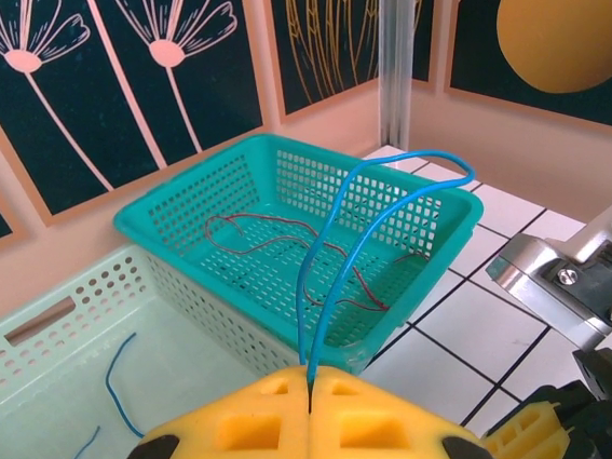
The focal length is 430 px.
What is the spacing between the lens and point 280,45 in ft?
1.964

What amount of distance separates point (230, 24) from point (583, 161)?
50.8 centimetres

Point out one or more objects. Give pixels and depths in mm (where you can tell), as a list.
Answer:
- teal basket [172,237]: 551 mm
- blue cable [348,262]
- reddish cable [287,237]

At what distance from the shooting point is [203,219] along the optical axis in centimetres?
58.4

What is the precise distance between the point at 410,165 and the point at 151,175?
0.415 metres

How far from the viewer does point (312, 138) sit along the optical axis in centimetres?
71.3

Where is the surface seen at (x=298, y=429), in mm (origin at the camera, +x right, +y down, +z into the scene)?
(-1, 31, 66)

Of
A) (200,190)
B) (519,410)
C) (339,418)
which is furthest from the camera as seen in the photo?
(200,190)

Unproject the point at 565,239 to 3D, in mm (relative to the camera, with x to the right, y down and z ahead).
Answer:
(332, 13, 544)

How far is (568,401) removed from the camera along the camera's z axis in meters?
0.175

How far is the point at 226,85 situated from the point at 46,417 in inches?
17.09

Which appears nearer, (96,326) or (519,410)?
(519,410)

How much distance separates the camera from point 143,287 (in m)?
0.512

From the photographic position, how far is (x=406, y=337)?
0.448 meters

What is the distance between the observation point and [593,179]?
58.6cm

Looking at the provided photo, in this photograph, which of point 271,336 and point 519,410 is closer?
point 519,410

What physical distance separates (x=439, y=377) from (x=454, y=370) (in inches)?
0.67

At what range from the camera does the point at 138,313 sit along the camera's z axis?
50.7 centimetres
